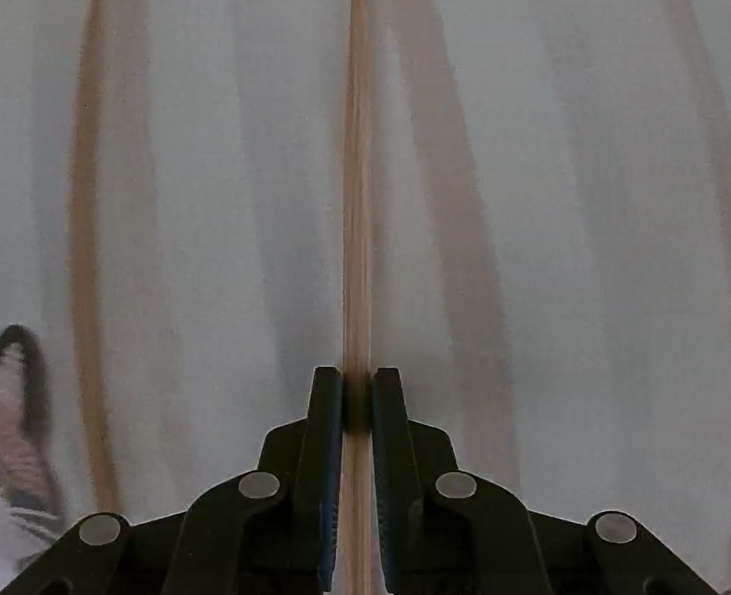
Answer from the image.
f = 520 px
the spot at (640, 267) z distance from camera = 12.0 cm.
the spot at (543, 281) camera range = 12.3 cm.
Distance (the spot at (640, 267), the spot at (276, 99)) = 10.6 cm.
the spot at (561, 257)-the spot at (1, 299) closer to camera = The spot at (561, 257).
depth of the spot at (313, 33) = 12.7 cm.
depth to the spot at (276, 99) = 13.0 cm.
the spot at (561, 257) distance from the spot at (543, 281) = 0.8 cm.
